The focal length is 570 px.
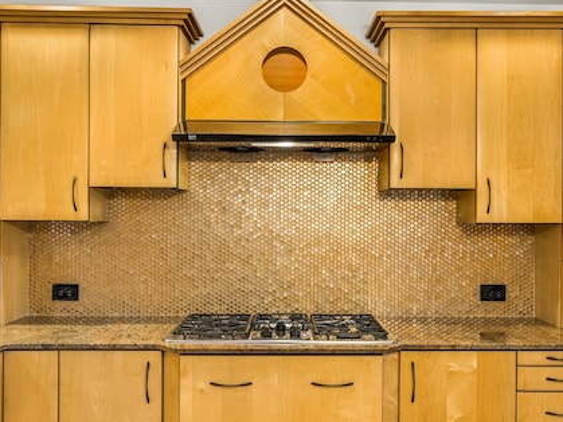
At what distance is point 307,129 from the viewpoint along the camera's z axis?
8.74 feet

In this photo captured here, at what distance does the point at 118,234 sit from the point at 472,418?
1.96m

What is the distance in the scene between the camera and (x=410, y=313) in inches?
120

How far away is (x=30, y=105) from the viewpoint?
2749mm

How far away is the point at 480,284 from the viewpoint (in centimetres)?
304

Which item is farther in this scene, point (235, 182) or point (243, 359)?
point (235, 182)

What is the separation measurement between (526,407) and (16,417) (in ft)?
7.10

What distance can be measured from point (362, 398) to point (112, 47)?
77.5 inches

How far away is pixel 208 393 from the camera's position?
2388 mm

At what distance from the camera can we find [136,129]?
8.99ft

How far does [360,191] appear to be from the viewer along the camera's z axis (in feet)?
10.0

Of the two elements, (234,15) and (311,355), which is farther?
(234,15)

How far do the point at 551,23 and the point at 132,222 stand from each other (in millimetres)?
2325

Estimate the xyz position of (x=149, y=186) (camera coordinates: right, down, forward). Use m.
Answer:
(-0.63, -0.12, 2.77)

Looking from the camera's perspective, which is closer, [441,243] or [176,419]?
[176,419]

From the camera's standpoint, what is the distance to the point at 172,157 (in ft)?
9.04

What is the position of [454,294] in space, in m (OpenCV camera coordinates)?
(0.93, 0.45, 3.04)

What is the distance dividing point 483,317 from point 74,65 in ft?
7.97

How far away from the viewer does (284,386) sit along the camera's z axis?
93.8 inches

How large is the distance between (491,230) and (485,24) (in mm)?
1058

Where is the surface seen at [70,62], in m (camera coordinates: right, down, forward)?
(-1.00, -0.70, 2.75)
